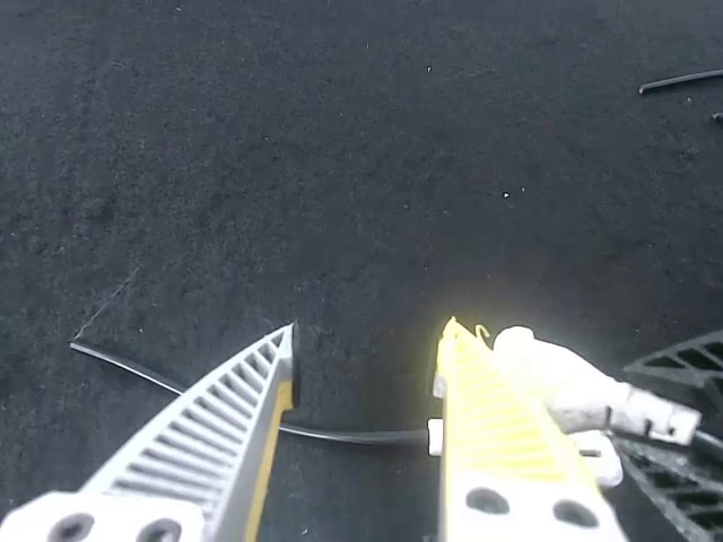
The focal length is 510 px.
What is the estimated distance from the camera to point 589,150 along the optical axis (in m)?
0.25

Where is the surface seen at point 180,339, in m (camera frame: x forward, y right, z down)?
(0.195, -0.064, 0.029)

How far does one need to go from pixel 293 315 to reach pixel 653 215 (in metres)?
0.17

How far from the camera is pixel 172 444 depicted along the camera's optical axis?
0.276 feet

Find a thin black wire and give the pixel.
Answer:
(142, 373)

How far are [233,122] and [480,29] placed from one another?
15.7 centimetres

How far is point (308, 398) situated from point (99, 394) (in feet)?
0.24

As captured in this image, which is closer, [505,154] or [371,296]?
[371,296]

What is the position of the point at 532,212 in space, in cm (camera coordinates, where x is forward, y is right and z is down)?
(23.0, 8.3, -2.2)

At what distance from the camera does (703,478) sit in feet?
0.28

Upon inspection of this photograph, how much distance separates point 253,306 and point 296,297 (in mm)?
17

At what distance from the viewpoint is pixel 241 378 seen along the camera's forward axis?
0.10 meters

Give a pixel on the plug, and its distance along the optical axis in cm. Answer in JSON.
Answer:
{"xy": [554, 378], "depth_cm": 10.4}

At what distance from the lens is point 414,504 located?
166 millimetres

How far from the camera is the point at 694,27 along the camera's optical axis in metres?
0.30

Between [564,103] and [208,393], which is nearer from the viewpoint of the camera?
[208,393]

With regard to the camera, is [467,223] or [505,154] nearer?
[467,223]

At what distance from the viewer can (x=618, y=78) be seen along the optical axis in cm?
28.0

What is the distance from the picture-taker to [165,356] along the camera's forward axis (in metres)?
0.19
